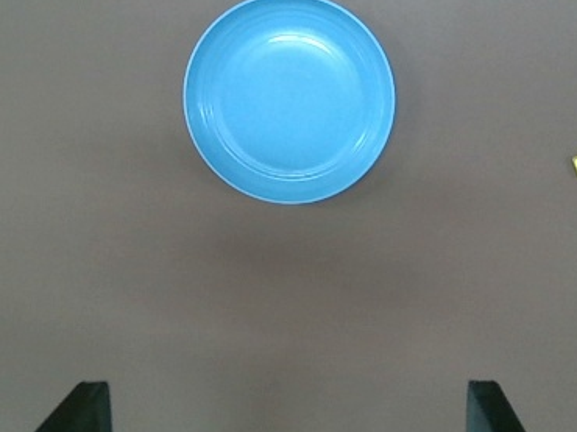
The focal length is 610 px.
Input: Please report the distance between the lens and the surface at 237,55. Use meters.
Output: 0.562 m
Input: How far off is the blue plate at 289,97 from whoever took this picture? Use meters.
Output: 0.573 m
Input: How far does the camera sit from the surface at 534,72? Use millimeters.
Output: 553 mm
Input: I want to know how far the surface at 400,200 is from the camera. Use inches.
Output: 23.7 in
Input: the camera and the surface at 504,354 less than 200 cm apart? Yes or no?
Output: yes
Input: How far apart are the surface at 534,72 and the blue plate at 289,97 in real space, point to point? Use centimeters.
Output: 23.5 cm
